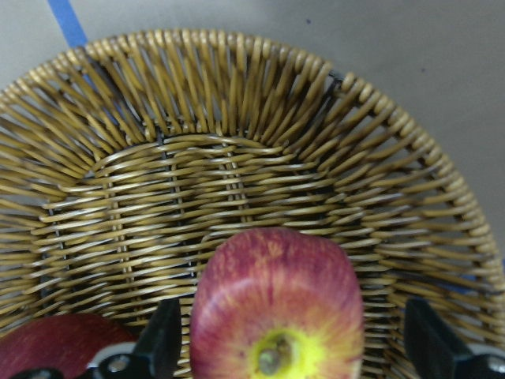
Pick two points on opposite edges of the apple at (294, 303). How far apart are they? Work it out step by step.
True span ≈ 5.9 cm
Edges: (194, 303), (362, 303)
Apparent span = 362 − 194 = 168 px
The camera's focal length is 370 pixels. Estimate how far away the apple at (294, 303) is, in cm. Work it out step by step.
Depth = focal length × true span ÷ apparent span = 370 × 5.9 ÷ 168 = 13.0 cm
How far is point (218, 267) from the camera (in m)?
0.13
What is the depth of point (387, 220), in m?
0.17
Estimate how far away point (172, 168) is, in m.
0.18
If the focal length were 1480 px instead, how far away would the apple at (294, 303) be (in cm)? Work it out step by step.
Depth = focal length × true span ÷ apparent span = 1480 × 5.9 ÷ 168 = 52.0 cm
